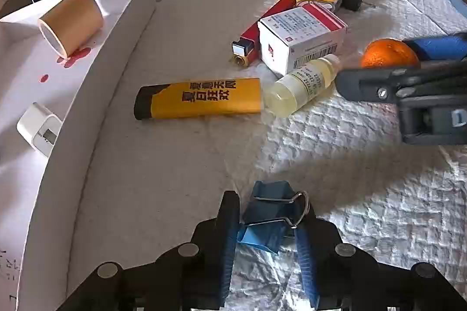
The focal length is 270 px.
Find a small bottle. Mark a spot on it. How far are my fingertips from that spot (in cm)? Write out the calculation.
Where the fingertips would meet: pixel (264, 207), depth ≈ 13.1 cm
Small bottle: pixel (297, 87), depth ≈ 14.7 cm
Forward = object depth - fingertip depth = 14.7 - 13.1 = 1.6 cm
Right of the fingertips ≈ 1.9 cm
Down from the fingertips ≈ -6.2 cm
Total distance = √(forward² + right² + down²) = √(1.6² + 1.9² + (-6.2)²) = 6.7 cm
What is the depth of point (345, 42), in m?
0.197
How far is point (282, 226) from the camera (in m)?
0.117
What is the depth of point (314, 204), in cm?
13.0
